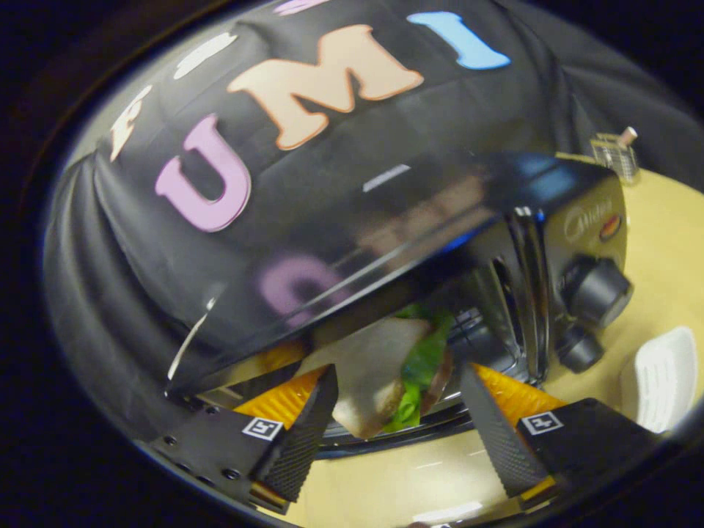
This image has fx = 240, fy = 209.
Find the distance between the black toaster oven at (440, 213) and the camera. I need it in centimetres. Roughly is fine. 8
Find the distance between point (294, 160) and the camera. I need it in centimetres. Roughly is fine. 48
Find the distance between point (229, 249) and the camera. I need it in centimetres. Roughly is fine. 61
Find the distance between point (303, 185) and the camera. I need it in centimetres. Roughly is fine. 52
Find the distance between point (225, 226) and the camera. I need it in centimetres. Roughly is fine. 57
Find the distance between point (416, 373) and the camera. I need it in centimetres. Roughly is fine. 13
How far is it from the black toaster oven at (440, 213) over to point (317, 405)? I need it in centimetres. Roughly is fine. 11
